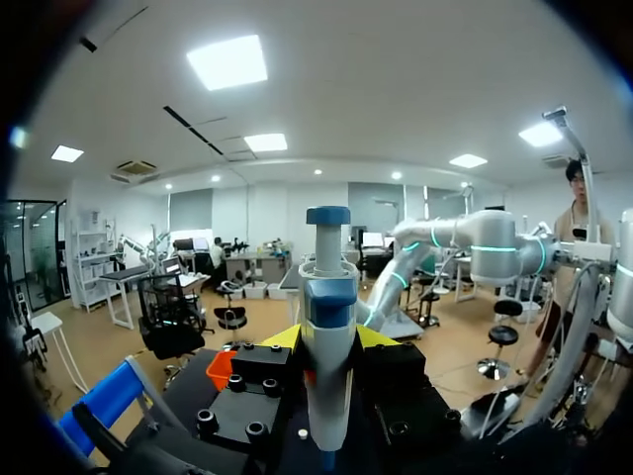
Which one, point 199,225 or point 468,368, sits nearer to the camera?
point 468,368

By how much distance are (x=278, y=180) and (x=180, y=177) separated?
2.48 m

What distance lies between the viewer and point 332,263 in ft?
0.29

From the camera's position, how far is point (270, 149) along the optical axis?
312.3 cm

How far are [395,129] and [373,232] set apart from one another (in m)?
3.33

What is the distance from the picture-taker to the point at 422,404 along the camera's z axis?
0.05 m

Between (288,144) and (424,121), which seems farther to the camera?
(288,144)

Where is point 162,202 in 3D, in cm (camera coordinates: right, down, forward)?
(-489.8, -136.2, 474.5)

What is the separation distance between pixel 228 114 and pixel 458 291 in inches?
171.38

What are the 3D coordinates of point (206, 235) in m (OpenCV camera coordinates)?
(-3.332, -0.359, 5.115)

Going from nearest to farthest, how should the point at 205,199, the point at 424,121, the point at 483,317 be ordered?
the point at 424,121 → the point at 483,317 → the point at 205,199

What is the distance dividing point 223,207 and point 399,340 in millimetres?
5168

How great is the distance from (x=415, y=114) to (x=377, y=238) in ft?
11.84

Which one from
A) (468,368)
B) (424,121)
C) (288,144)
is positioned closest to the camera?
(468,368)

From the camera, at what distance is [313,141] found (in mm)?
2985

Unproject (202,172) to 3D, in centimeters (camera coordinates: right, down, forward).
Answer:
(-256.3, -154.9, 356.9)

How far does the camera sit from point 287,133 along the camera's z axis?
8.642 feet

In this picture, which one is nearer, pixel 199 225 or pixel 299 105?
pixel 299 105

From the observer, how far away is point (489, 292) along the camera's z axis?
3.38 m

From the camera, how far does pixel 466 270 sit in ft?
13.01

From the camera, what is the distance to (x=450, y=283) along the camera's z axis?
3877 mm

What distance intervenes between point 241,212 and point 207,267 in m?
1.79

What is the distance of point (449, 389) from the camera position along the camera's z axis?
122.3 cm
